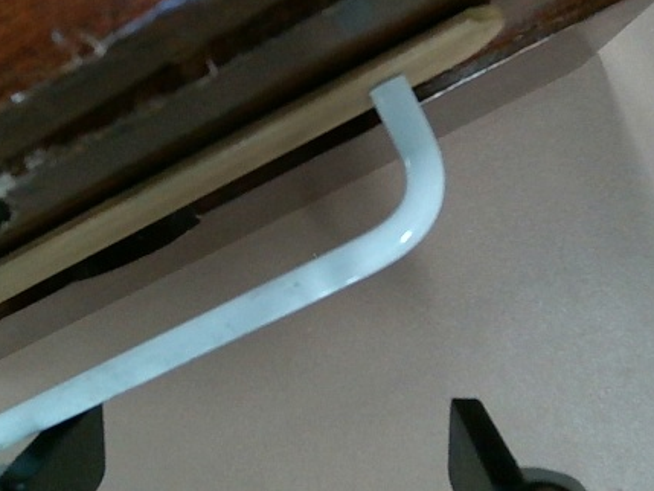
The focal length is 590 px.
Q1. How far do you reckon the spot at <642, 435> is from the spot at <421, 220>?
[A] 11.6 cm
[B] 20.0 cm
A1. B

Q2. For this image, determine the depth of the spot at <642, 435>.
[A] 11.7 cm
[B] 25.5 cm
[C] 5.4 cm
A2. B

Q3. What distance separates the spot at <52, 256> from the camera?
[A] 36.6 cm
[B] 12.5 cm
[C] 7.3 cm
[D] 21.4 cm
A3. B

